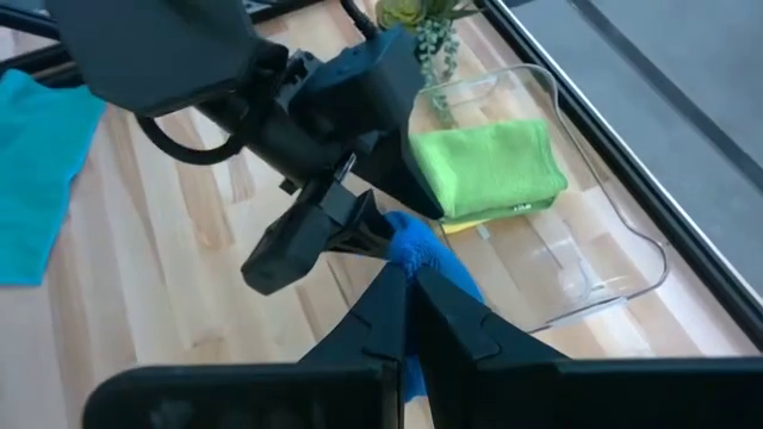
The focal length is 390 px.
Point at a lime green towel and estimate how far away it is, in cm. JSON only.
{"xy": [491, 172], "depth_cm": 41.6}
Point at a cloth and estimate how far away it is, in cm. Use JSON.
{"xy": [409, 255], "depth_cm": 11.0}
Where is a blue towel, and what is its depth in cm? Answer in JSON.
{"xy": [49, 117], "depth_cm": 52.0}
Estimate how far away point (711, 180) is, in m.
1.425
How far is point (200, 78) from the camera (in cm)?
14.3
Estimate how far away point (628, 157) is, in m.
0.470
